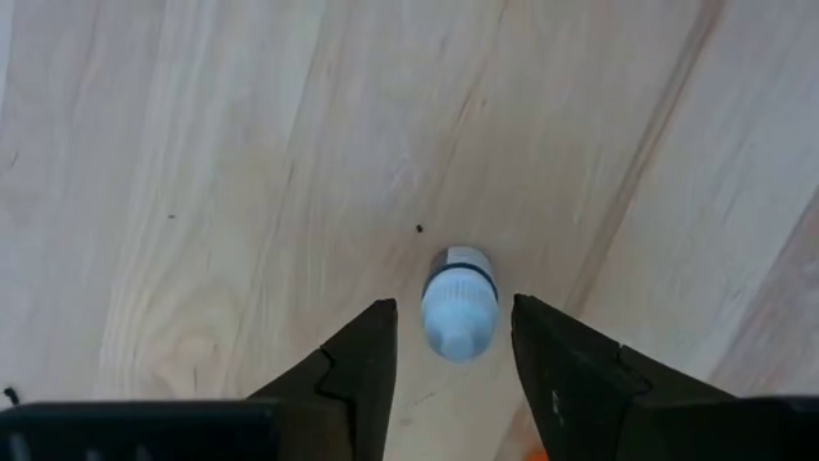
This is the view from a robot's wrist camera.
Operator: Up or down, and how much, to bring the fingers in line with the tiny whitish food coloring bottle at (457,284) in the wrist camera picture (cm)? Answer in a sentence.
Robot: Measured in the wrist cam image, the tiny whitish food coloring bottle at (457,284)'s vertical distance from the end effector's aim line is 1.1 cm up.
